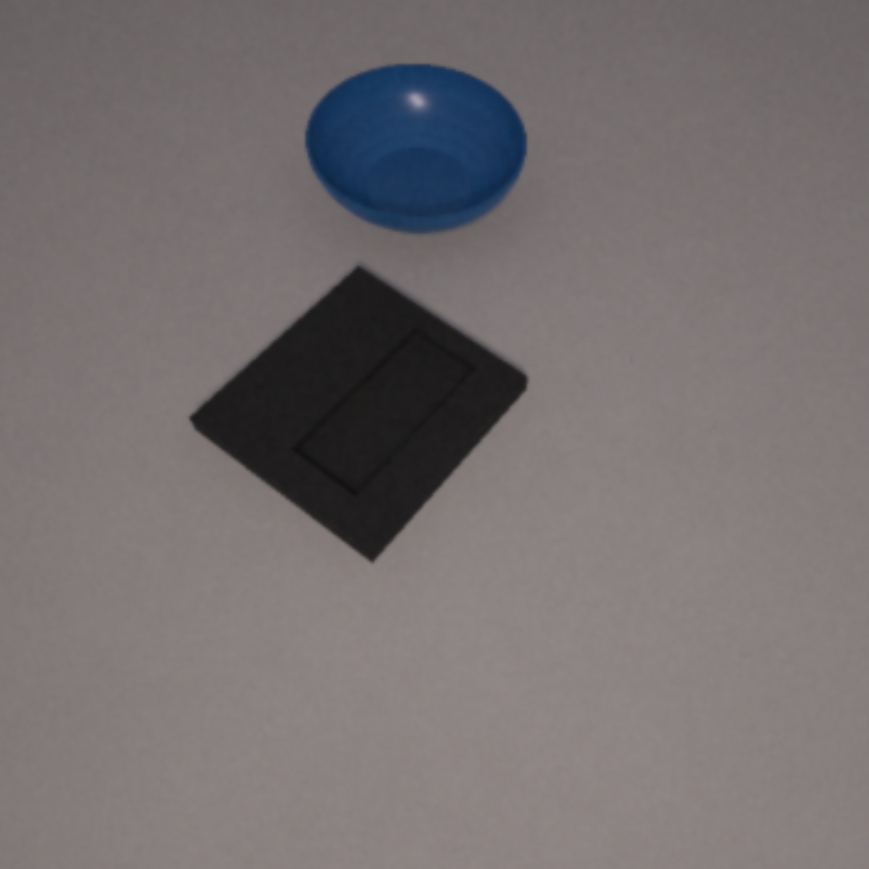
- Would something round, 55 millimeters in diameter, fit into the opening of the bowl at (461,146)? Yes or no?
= yes
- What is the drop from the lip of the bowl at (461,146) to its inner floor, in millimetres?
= 28
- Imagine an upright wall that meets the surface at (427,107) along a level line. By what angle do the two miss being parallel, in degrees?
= 43
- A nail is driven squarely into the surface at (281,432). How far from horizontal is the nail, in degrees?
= 89
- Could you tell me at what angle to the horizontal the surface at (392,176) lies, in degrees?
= 0
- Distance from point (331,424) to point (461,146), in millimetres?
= 170
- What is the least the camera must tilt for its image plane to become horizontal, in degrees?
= 30
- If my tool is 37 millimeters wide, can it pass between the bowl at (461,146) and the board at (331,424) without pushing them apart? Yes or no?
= no
